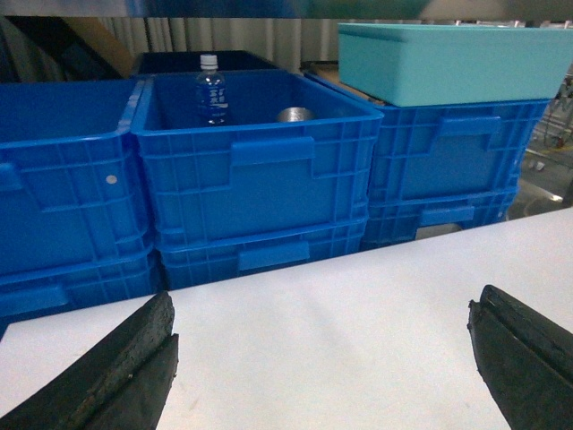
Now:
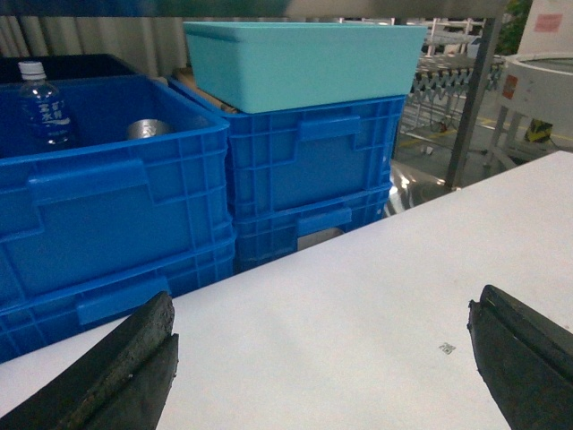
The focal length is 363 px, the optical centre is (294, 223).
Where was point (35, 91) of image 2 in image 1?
[207, 79]
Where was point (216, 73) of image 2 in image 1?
[368, 69]
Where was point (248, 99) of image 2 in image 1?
[400, 94]
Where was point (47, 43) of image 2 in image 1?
[187, 41]
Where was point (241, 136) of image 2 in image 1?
[387, 127]
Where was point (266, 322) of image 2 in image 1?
[395, 294]
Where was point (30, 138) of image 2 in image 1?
[194, 118]
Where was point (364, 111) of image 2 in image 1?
[504, 113]
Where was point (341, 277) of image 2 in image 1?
[464, 267]
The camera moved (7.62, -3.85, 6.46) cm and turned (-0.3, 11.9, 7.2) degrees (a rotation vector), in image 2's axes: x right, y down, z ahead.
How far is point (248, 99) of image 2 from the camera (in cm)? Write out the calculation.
Match in image 1: (400, 94)
Lens distortion: small
Without the rotation = (400, 94) rotated by (0.3, -11.9, -7.2) degrees = (306, 89)
Parallax in x = 306 - 248 = 58 px
Pixels from centre = 306 - 294 = 12 px
Depth = (focal length * move right - pixels from centre * move ahead) / parallax = (363 * 7.62 - 12 * 6.46) / 58 = (2766.06 - 77.52) / 58 = 2688.54 / 58 = 46.4 cm
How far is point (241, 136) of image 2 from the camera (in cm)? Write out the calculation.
Match in image 1: (387, 127)
Lens distortion: small
Without the rotation = (387, 127) rotated by (0.3, -11.9, -7.2) degrees = (298, 122)
Parallax in x = 298 - 241 = 57 px
Pixels from centre = 298 - 294 = 4 px
Depth = (focal length * move right - pixels from centre * move ahead) / parallax = (363 * 7.62 - 4 * 6.46) / 57 = (2766.06 - 25.84) / 57 = 2740.22 / 57 = 48.1 cm
